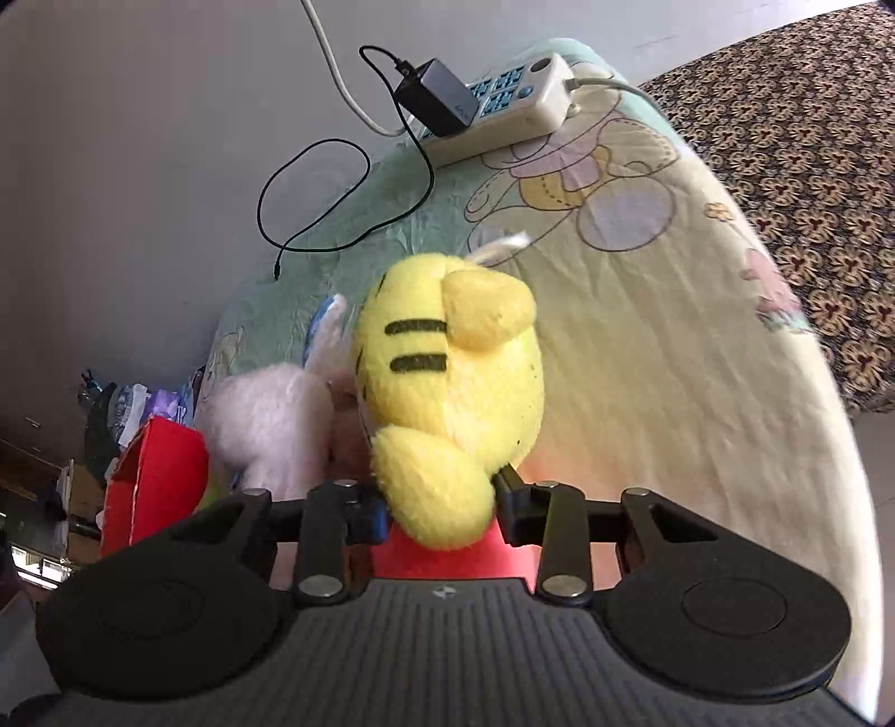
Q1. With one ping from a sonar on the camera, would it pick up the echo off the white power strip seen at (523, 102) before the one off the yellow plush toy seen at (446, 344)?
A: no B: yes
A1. A

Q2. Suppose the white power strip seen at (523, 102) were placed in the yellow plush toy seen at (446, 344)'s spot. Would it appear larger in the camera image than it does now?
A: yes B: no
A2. A

